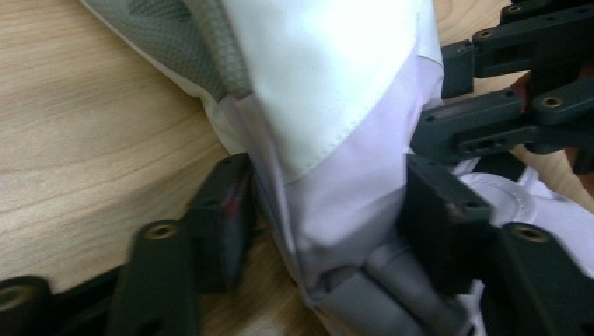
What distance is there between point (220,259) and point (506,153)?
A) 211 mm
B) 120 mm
B)
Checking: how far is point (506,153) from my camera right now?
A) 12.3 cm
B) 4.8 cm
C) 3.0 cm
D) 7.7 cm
A)
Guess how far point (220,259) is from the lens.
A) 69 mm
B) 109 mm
A)
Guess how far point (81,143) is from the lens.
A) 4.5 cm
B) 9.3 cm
B)
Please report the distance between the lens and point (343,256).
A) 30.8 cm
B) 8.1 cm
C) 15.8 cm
B)
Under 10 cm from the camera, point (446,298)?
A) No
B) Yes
B)
